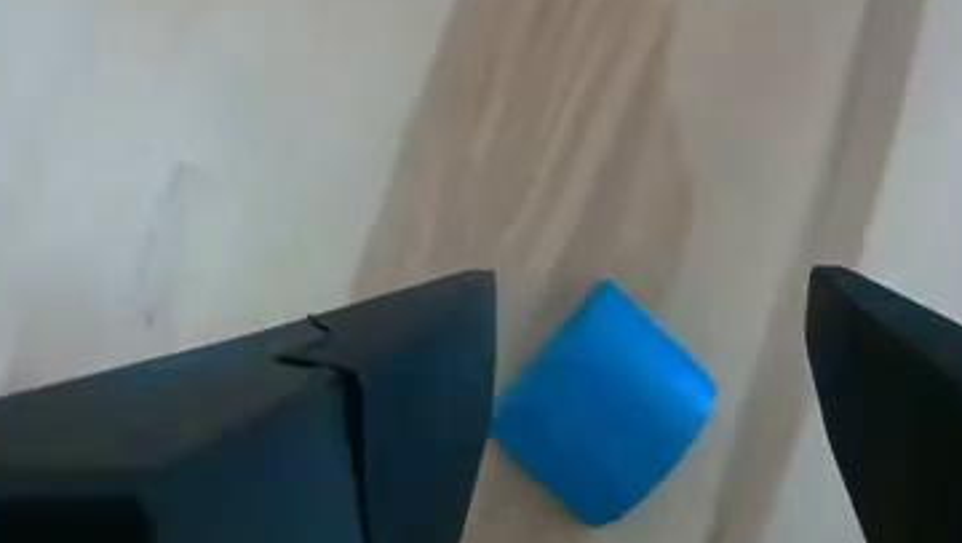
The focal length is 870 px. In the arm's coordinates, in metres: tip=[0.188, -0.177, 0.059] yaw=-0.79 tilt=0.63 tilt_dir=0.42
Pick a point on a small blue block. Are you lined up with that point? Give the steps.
Small blue block: at (605, 399)
Going straight down, the gripper lands at: (549, 329)
Offset right in the image ≈ 0.009 m
Offset up in the image ≈ -0.012 m
Image right, in the arm's axes = (cos(yaw), sin(yaw)) = (cos(-0.79), sin(-0.79)) = (0.704, -0.710)
Image up, in the arm's axes = (-sin(yaw), cos(yaw)) = (0.710, 0.704)
Move = offset right × image right + offset up × image up = 0.009 × (0.704, -0.710) + (-0.012) × (0.710, 0.704) = (-0.002, -0.015) m
Target = tip + move = (0.188, -0.177) + (-0.002, -0.015) = (0.186, -0.192) m
Length of the move = √((-0.002)² + (-0.015)²) = 0.015 m
Lined up (within 0.02 m)? 0.015 < 0.02, so yes
